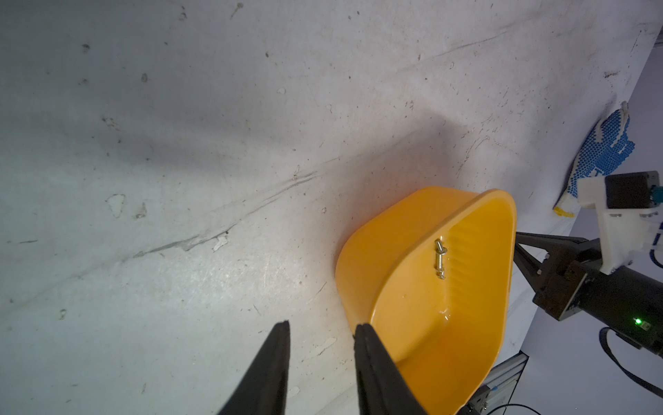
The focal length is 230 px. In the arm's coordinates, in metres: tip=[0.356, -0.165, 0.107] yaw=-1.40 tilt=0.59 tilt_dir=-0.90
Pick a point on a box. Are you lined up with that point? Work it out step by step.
Box: pixel (449, 341)
Spot straight below the gripper: (265, 258)
Gap right in the picture ≈ 0.230 m
Gap up in the picture ≈ -0.153 m
Picture right, in the arm's axes = (cos(yaw), sin(yaw)) = (cos(-1.40), sin(-1.40)) = (0.170, -0.985)
Picture up, in the arm's axes = (-sin(yaw), cos(yaw)) = (0.985, 0.170)
Move = gap right × picture right + gap up × picture up = 0.230 × (0.170, -0.985) + (-0.153) × (0.985, 0.170) = (-0.112, -0.253) m
Target = tip + move = (0.356, -0.165) + (-0.112, -0.253) = (0.244, -0.418) m
Distance to move = √((-0.112)² + (-0.253)²) = 0.277 m
Lined up (within 0.02 m)? 0.277 ≥ 0.02, so no
